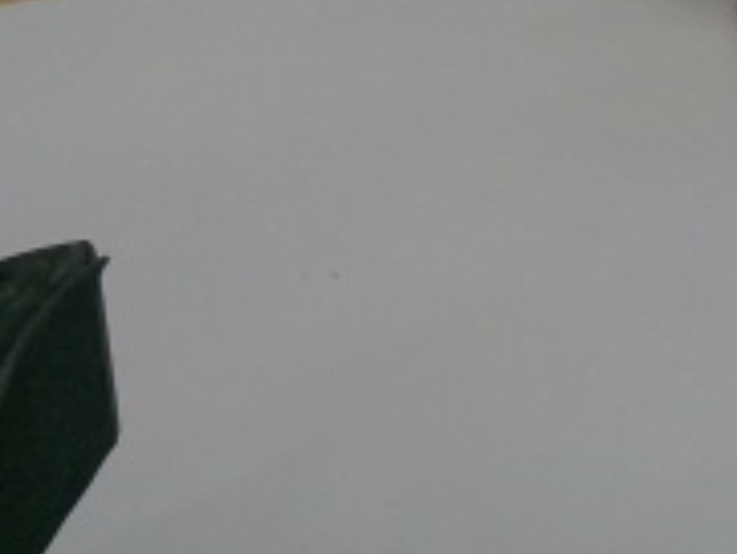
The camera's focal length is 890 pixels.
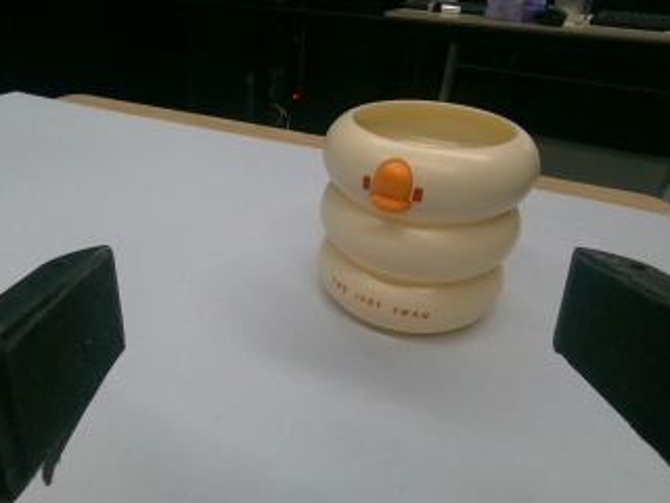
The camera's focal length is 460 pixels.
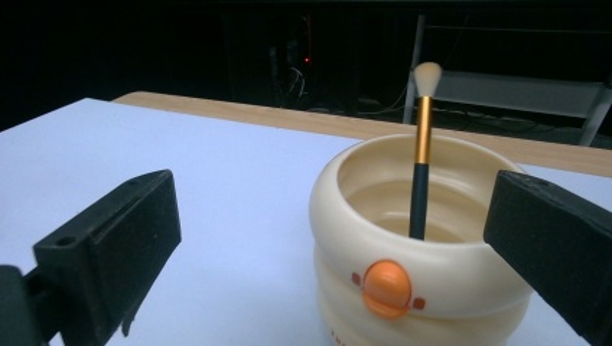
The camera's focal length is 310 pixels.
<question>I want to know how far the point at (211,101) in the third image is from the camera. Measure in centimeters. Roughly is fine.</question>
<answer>56cm</answer>
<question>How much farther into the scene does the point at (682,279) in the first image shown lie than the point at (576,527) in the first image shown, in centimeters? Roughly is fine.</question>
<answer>6cm</answer>
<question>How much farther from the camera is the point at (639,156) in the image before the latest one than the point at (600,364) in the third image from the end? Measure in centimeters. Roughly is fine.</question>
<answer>126cm</answer>
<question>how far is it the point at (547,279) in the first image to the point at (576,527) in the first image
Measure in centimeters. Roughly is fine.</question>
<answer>8cm</answer>
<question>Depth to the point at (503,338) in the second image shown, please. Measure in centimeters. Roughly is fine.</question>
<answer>24cm</answer>
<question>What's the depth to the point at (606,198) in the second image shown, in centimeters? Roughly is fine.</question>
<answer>46cm</answer>
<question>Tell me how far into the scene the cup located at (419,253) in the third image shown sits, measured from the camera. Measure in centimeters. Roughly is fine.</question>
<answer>10cm</answer>
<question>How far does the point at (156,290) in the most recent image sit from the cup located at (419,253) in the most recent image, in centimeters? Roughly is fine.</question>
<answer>19cm</answer>
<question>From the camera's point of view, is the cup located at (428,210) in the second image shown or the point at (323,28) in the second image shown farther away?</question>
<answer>the point at (323,28) in the second image shown</answer>
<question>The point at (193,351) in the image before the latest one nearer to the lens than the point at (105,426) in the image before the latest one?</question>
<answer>no</answer>
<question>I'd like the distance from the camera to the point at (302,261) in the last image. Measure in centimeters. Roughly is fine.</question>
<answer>23cm</answer>
